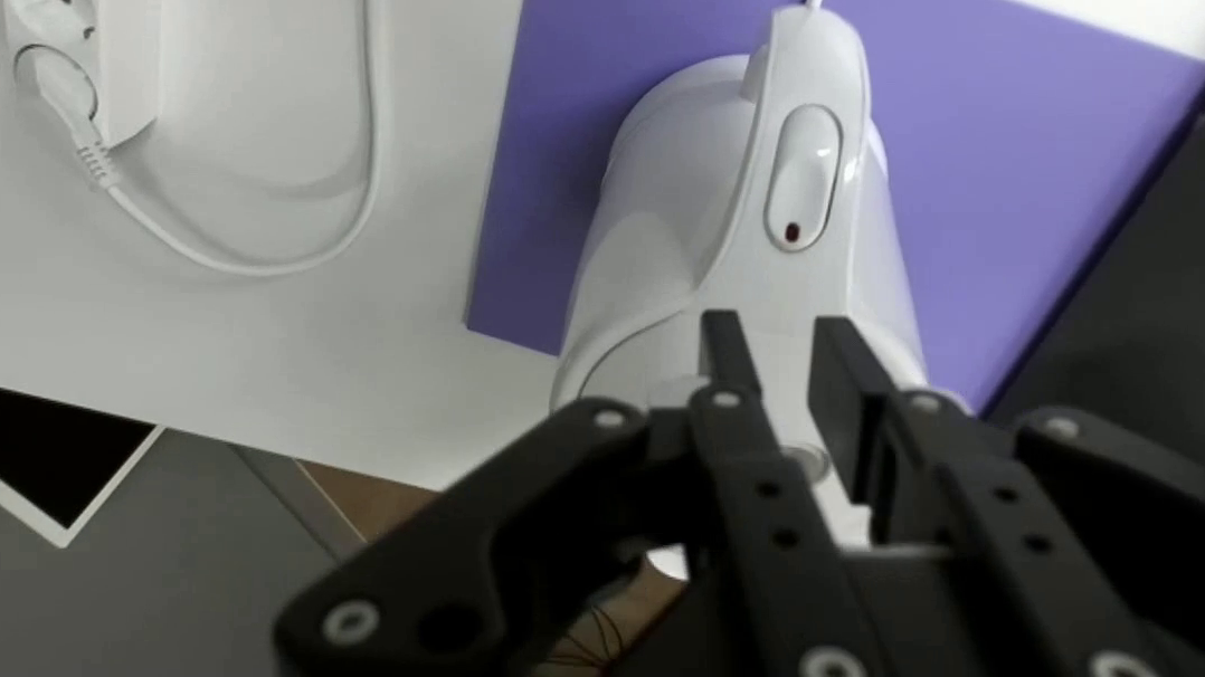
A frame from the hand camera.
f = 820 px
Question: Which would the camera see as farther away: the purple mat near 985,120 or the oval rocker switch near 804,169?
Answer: purple mat

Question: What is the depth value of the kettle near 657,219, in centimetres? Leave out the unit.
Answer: 27.4

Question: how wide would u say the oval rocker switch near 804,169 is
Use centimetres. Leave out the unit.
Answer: 1.7

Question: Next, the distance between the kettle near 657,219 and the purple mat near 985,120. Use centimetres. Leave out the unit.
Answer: 18.7

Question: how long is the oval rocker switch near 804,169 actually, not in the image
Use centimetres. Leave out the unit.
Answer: 3.9

